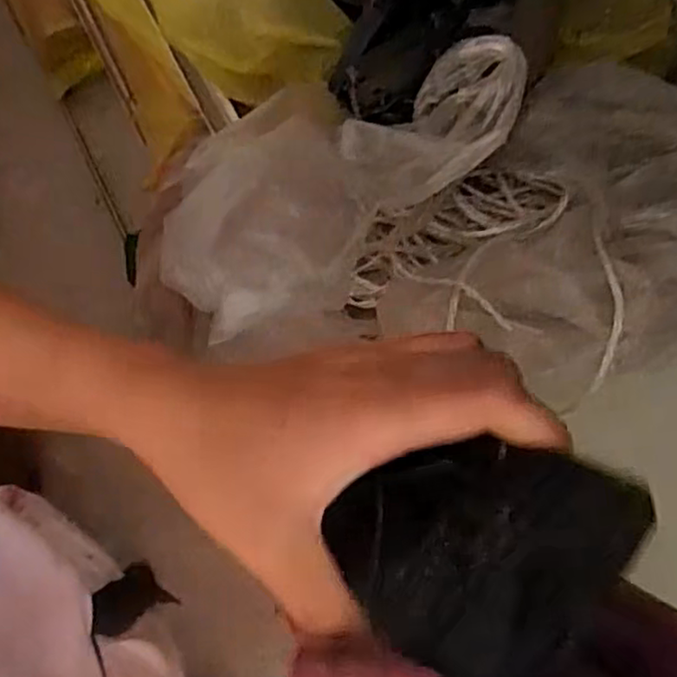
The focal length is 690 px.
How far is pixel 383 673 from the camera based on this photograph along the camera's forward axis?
0.572 ft

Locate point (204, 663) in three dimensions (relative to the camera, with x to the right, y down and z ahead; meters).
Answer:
(-0.249, 0.604, 1.242)

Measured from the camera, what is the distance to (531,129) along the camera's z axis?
1.410ft

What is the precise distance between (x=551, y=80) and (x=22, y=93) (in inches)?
63.89

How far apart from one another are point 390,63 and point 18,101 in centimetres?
158.5

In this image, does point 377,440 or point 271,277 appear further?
point 271,277

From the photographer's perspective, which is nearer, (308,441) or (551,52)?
(308,441)

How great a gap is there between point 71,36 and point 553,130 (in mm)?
1501

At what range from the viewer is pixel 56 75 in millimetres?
1659

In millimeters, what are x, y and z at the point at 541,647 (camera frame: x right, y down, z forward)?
(54, 82, 181)

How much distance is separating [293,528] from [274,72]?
334 millimetres

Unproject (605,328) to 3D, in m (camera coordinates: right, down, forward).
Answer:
(0.140, -0.005, 0.367)

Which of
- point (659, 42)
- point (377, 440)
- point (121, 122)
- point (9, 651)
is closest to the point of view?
point (377, 440)

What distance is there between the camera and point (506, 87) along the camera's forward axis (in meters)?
0.351

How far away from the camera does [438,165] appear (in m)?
0.364

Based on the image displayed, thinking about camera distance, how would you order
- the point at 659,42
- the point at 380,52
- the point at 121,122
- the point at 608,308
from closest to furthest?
the point at 608,308 → the point at 380,52 → the point at 659,42 → the point at 121,122

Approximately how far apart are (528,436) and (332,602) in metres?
0.079

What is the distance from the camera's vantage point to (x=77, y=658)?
1.111ft

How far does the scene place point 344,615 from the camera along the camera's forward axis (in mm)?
201

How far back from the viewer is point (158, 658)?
17.11 inches

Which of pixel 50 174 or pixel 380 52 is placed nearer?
pixel 380 52

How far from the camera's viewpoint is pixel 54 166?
1.687 m

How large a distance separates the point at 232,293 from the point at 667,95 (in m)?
0.322
